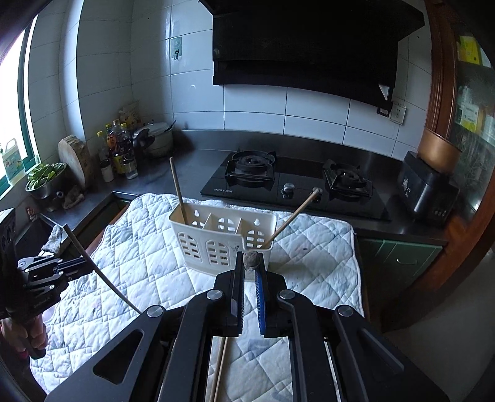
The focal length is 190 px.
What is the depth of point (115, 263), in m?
0.41
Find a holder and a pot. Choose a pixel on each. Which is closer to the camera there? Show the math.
Holder: pixel (223, 241), depth ≈ 32.3 cm
Pot: pixel (158, 142), depth ≈ 90.9 cm
Comparison: 32.3 < 90.9
Answer: holder
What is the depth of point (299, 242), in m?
0.48
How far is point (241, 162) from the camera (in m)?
0.81
